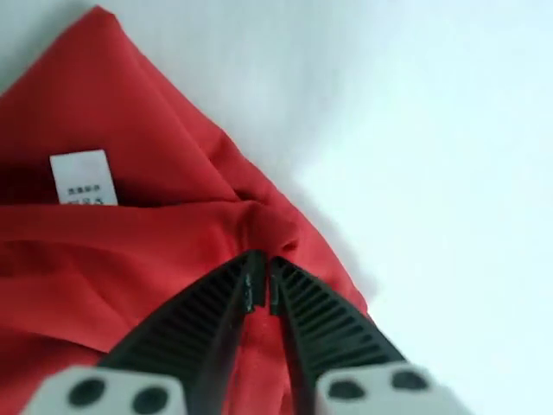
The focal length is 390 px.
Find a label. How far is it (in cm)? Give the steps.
Location: (84, 178)
Edge pixels: (80, 152), (86, 203)
Span in the image = √((86 - 80)² + (203 - 152)²) = 51 px
True span ≈ 1.7 cm
Depth = focal length · true span / span in the image = 390 · 1.7 / 51 = 13.0 cm
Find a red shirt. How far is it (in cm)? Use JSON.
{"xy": [129, 241], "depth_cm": 13.2}
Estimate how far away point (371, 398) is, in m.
0.07
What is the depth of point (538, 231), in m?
0.16
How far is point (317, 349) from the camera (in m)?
0.09
